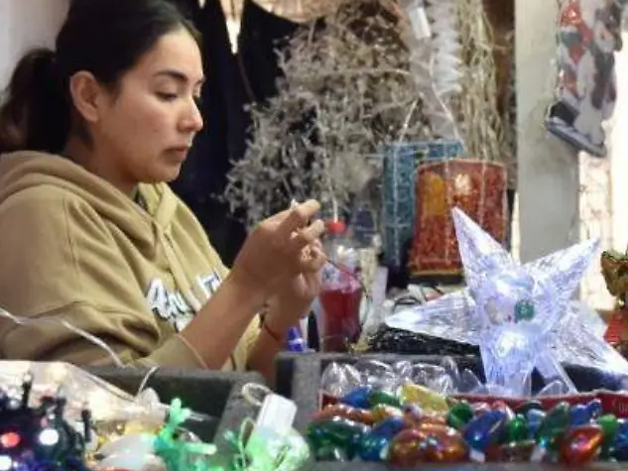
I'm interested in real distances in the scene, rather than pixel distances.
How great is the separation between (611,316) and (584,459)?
902 mm

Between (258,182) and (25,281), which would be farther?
(258,182)

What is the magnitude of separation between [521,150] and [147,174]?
2.59 m

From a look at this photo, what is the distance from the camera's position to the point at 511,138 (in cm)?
482

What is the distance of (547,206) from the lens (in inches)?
187

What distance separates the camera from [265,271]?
2.09 meters

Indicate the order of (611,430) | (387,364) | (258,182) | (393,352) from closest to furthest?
(611,430) → (387,364) → (393,352) → (258,182)

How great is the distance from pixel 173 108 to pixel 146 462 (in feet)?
3.92

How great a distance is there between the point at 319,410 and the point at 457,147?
271cm

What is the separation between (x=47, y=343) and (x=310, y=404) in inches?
25.8

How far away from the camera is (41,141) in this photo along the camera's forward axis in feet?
8.12

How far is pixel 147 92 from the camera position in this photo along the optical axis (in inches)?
93.3

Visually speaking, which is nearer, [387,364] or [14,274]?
[387,364]

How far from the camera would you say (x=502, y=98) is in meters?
4.87

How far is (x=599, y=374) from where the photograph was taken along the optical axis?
1.71 metres

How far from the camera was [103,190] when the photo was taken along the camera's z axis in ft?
7.58

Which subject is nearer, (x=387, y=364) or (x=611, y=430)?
(x=611, y=430)

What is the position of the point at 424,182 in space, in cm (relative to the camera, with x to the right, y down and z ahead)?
(32, -15, 384)

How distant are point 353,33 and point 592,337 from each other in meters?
2.96

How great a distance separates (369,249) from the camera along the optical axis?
3934mm

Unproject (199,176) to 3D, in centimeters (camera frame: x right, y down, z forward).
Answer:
(-38, -20, 469)

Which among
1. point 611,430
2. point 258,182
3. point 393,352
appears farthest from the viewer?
point 258,182

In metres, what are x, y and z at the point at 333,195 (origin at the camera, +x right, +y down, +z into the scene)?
(0.07, -0.13, 4.45)
